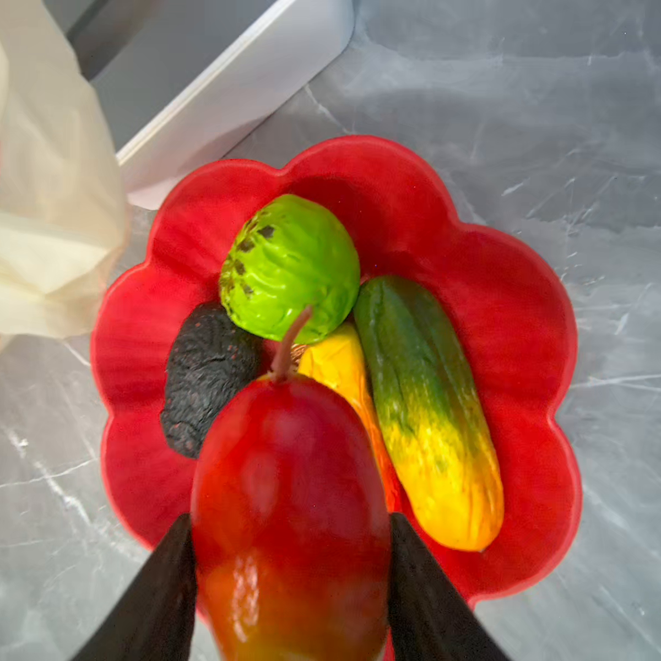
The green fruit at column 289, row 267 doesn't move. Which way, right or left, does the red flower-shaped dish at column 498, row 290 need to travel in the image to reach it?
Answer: left
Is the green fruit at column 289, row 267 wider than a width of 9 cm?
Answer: nope
